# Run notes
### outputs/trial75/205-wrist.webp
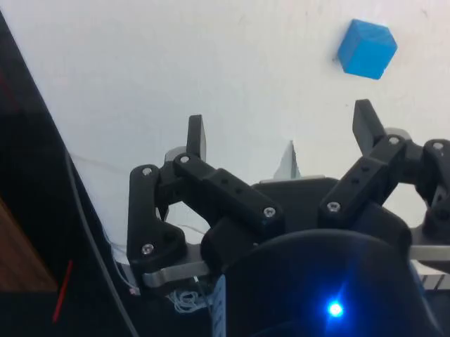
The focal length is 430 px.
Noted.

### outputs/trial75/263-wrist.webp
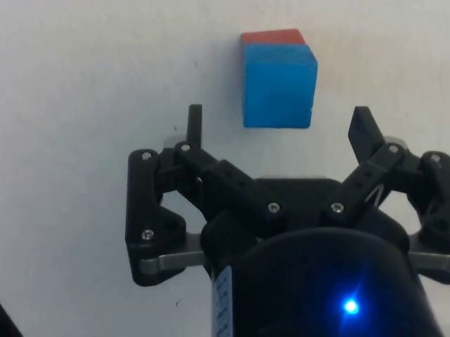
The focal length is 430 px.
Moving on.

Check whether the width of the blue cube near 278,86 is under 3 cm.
no
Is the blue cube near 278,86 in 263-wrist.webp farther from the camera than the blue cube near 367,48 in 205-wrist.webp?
no
